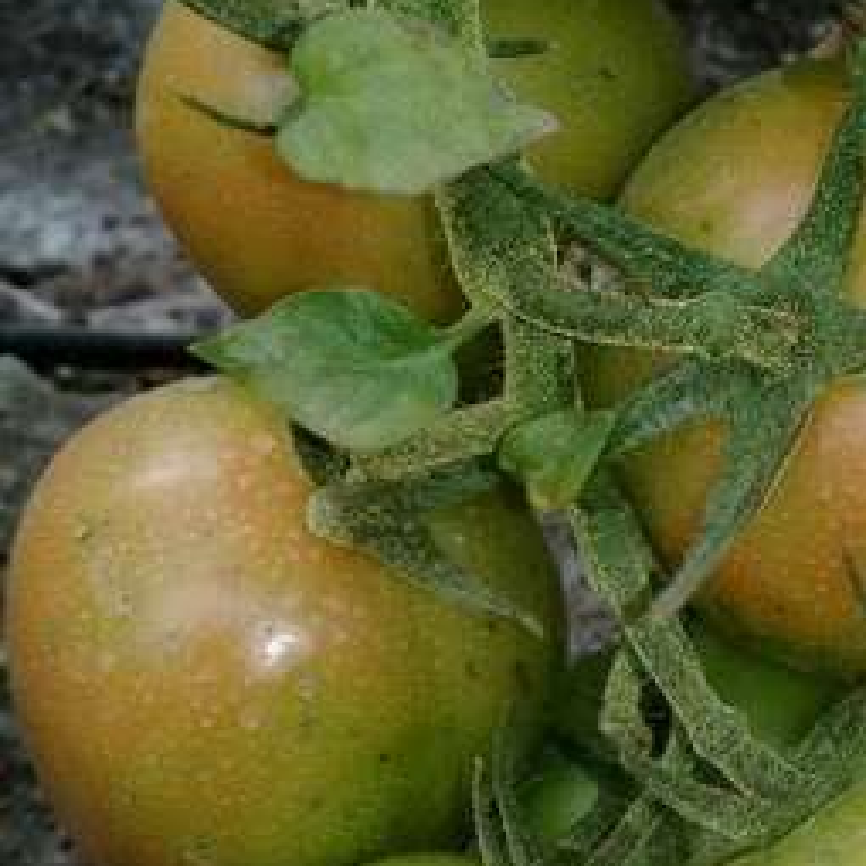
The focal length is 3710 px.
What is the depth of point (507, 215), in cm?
35.7
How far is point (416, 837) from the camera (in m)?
0.431
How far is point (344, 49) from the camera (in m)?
0.319
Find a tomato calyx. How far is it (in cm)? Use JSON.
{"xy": [663, 803], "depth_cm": 40.5}
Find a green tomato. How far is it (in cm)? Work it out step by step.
Location: (354, 229)
Opposite edges: (144, 168), (680, 45)
Size in pixels = √((680 − 144)² + (168 − 45)²) = 550 px
True size ≈ 6.2 cm
Distance = focal length × true size ÷ size in pixels = 3710 × 6.2 ÷ 550 = 41.8 cm
